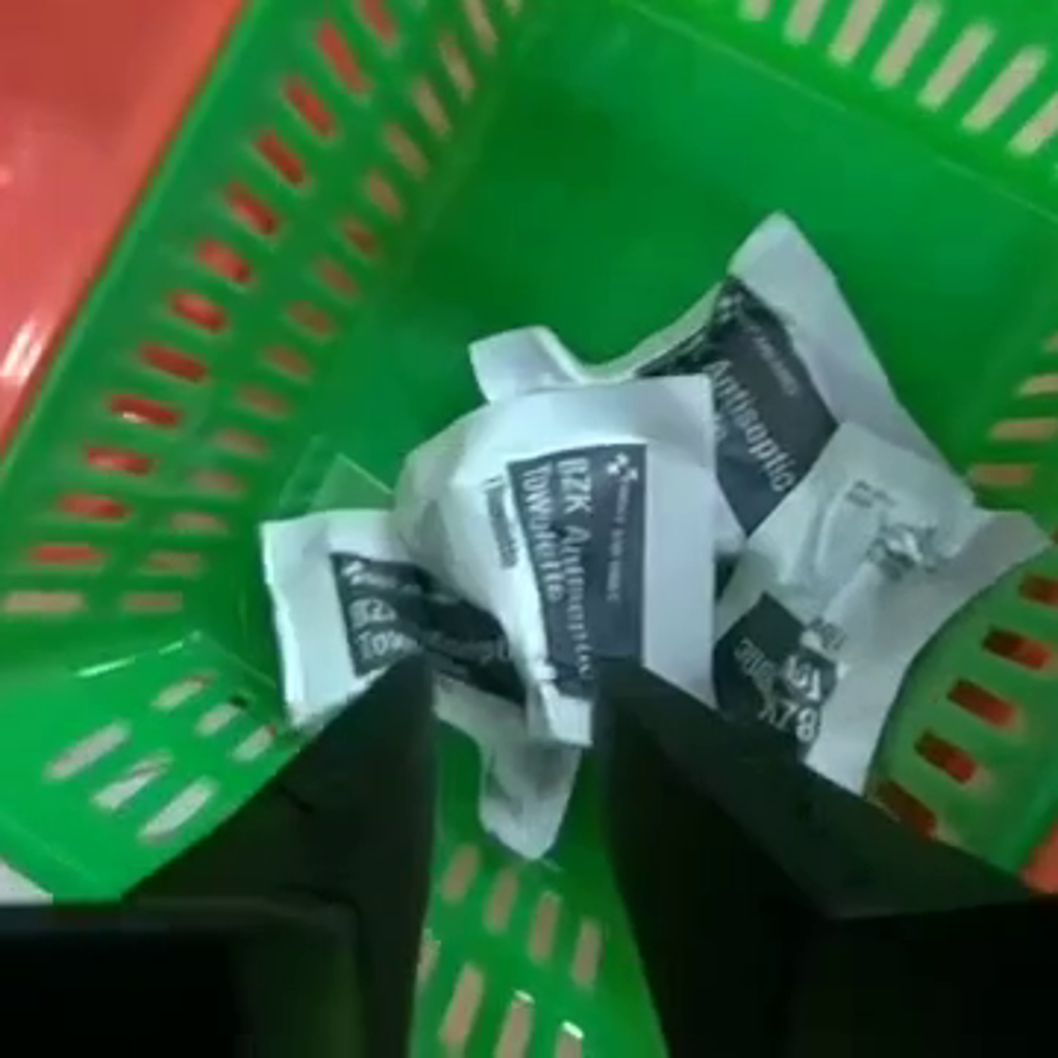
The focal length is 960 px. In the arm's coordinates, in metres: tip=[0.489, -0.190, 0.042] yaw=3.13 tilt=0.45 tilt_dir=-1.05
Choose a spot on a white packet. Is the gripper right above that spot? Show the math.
White packet: at (551, 559)
Going straight down, the gripper lands at: (542, 676)
Gap right in the image ≈ 0.001 m
Gap up in the image ≈ 0.015 m
Image right, in the arm's axes = (cos(yaw), sin(yaw)) = (cos(3.13), sin(3.13)) = (-1.000, 0.012)
Image up, in the arm's axes = (-sin(yaw), cos(yaw)) = (-0.012, -1.000)
Move = gap right × image right + gap up × image up = 0.001 × (-1.000, 0.012) + 0.015 × (-0.012, -1.000) = (-0.001, -0.015) m
Goal = tip + move = (0.489, -0.190) + (-0.001, -0.015) = (0.488, -0.205) m
Length of the move = √((-0.001)² + (-0.015)²) = 0.015 m
Lined up (within 0.02 m)? 0.015 < 0.02, so yes
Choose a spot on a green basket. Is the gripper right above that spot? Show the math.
Green basket: at (889, 177)
Going straight down, the gripper lands at: (542, 676)
Gap right in the image ≈ 0.047 m
Gap up in the image ≈ 0.072 m
Image right, in the arm's axes = (cos(yaw), sin(yaw)) = (cos(3.13), sin(3.13)) = (-1.000, 0.012)
Image up, in the arm's axes = (-sin(yaw), cos(yaw)) = (-0.012, -1.000)
Move = gap right × image right + gap up × image up = 0.047 × (-1.000, 0.012) + 0.072 × (-0.012, -1.000) = (-0.048, -0.071) m
Goal = tip + move = (0.489, -0.190) + (-0.048, -0.071) = (0.441, -0.261) m
Length of the move = √((-0.048)² + (-0.071)²) = 0.086 m
Lined up (within 0.02 m)? 0.086 ≥ 0.02, so no
